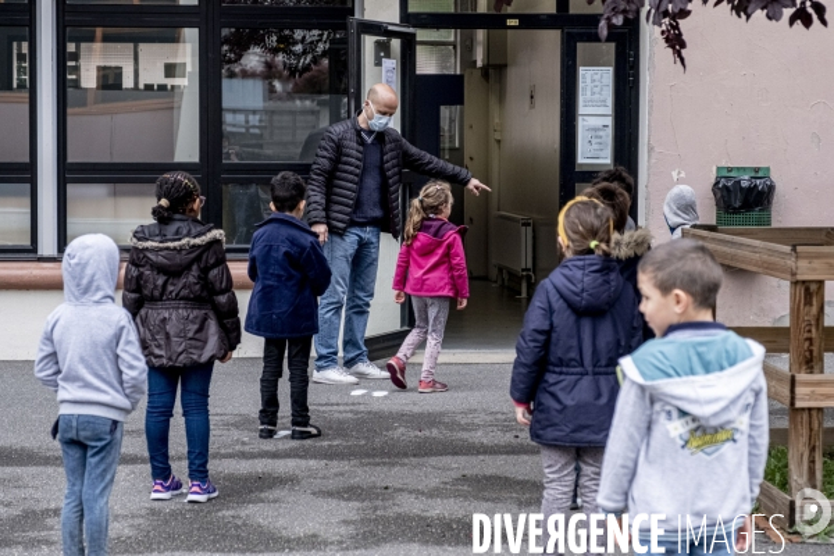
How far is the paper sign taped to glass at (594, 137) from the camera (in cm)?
1089.1
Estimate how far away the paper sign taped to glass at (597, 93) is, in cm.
1084.4
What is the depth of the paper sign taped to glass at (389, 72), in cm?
1045.3
